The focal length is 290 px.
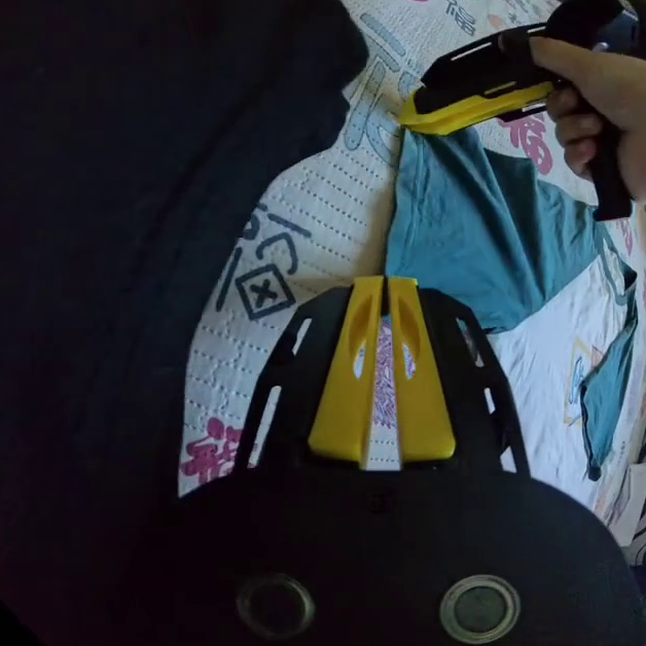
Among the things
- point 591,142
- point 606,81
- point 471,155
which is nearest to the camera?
point 606,81

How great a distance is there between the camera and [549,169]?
237mm

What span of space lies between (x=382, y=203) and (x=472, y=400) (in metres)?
0.144

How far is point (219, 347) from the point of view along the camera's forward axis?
14.8 centimetres

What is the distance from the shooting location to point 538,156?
22.9 cm

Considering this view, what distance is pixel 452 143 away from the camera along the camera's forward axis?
0.181m

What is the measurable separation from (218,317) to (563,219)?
1.158ft

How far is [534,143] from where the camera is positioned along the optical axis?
0.743 ft

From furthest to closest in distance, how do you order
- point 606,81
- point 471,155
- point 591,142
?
1. point 471,155
2. point 591,142
3. point 606,81

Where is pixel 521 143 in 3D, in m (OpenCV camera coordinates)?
(0.206, -0.188, 0.218)

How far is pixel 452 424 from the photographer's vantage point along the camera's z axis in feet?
0.215

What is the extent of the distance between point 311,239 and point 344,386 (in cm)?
10.2

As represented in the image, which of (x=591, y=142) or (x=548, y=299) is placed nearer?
(x=591, y=142)

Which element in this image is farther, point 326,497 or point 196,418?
point 196,418

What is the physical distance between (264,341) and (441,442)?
0.363 ft

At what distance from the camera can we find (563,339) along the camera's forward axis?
9.51 inches

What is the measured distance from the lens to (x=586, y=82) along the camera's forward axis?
0.206ft

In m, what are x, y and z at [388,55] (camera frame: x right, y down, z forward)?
(0.043, -0.218, 0.166)

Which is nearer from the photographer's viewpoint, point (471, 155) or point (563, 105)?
point (563, 105)

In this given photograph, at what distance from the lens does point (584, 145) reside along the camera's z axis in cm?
9.1

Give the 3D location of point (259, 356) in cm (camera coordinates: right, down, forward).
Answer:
(-3.4, 1.8, 15.5)

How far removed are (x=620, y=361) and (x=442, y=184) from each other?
0.465m

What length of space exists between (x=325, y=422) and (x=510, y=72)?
183mm
